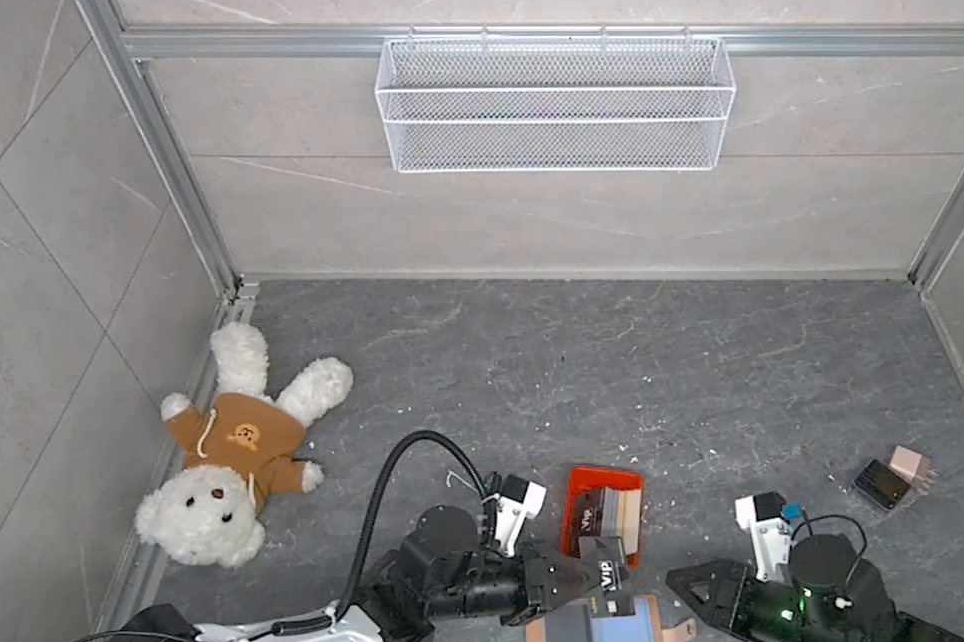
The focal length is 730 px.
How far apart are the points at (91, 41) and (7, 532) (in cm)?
59.0
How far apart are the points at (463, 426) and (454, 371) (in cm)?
10.3
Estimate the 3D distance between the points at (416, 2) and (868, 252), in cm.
83.4
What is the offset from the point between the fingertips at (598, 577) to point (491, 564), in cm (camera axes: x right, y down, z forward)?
-11.1, -3.0, -5.1
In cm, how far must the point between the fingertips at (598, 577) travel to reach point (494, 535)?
12.8
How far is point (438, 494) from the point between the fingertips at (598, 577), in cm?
28.8
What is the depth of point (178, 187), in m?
1.08
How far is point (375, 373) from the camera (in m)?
1.10
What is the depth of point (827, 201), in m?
1.15
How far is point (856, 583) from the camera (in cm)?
59.1
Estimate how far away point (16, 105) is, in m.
0.78
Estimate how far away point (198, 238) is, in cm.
116.3
